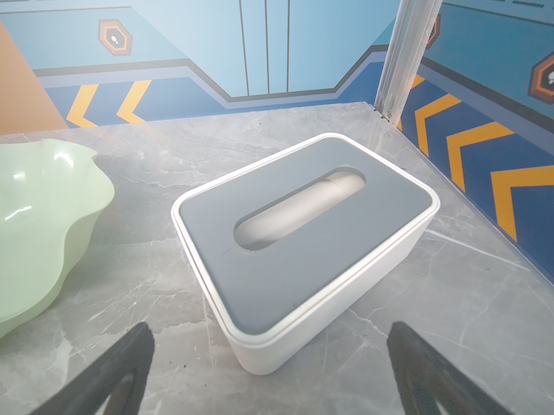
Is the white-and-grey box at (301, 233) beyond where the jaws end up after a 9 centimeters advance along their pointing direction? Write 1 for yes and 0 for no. 0
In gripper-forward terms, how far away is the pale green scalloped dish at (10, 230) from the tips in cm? 13.6 centimeters
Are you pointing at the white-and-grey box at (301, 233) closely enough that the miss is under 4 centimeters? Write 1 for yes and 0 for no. 1
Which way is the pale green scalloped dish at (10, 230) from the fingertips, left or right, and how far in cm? left 26.0 centimeters
